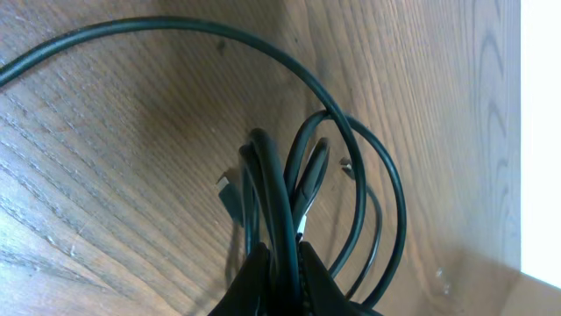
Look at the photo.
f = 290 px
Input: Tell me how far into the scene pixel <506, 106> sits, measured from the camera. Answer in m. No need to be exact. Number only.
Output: 0.44
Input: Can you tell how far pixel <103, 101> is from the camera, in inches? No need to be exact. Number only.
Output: 5
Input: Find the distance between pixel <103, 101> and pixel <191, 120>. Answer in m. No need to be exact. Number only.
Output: 0.04
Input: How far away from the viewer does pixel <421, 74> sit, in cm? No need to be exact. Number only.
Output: 28
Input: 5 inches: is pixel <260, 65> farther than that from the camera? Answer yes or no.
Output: Yes
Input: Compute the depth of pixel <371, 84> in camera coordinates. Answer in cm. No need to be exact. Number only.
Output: 24
